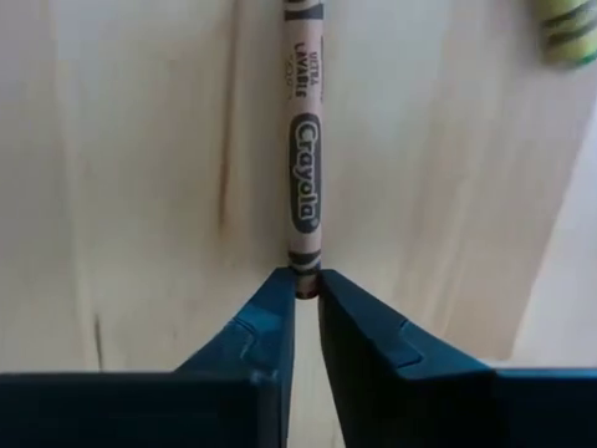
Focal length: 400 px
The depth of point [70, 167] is 9.7 cm.
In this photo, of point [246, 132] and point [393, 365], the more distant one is point [246, 132].
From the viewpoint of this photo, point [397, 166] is 10.7 cm away.
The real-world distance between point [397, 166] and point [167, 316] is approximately 7.5 cm.
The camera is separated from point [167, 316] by 11.4 cm.
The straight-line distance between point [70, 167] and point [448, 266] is 10.5 cm.
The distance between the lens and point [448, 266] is 11.8 cm.
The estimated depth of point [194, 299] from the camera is 11.2 cm.
